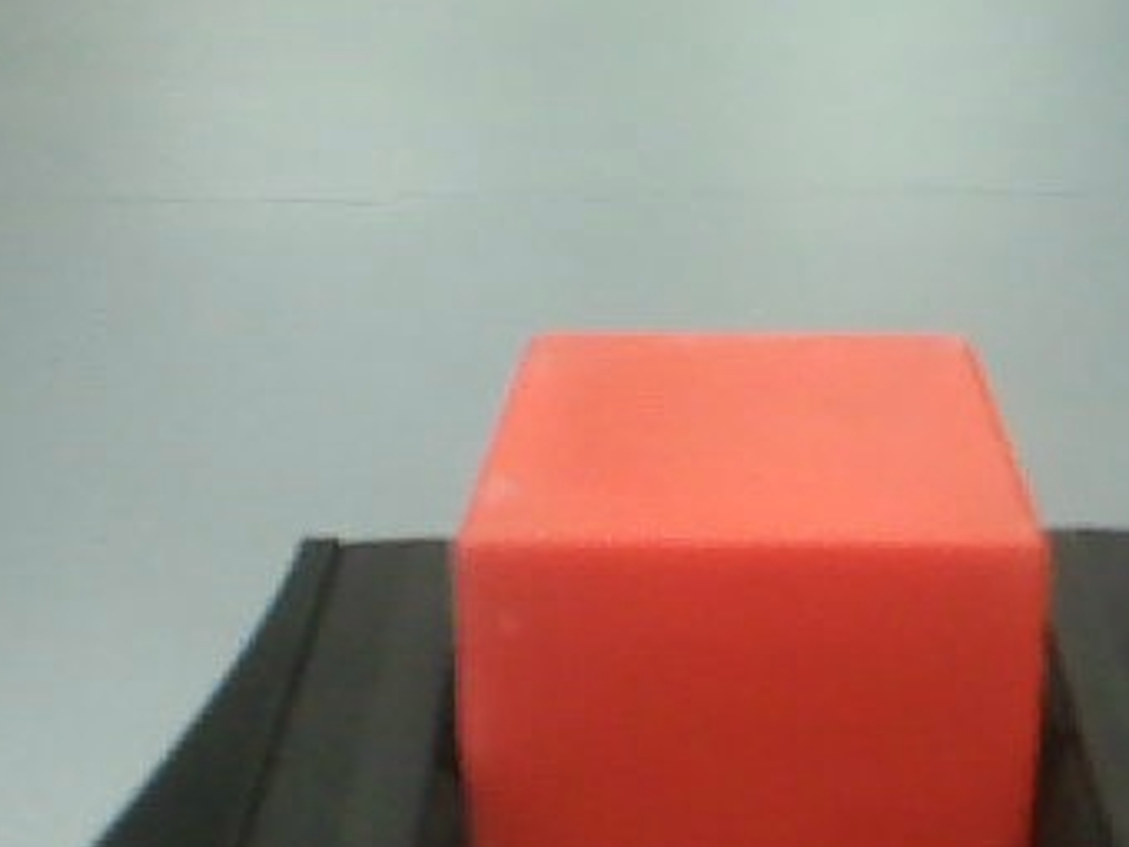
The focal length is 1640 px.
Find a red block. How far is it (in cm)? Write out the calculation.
Position in the image: (755, 556)
Edges: (459, 680), (1041, 680)
Span in the image = 1041 − 459 = 582 px
Real span ≈ 3.5 cm
Distance = focal length × real span ÷ span in the image = 1640 × 3.5 ÷ 582 = 9.9 cm
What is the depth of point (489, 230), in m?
1.771
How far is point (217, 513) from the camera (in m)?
1.445
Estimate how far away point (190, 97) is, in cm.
201.6
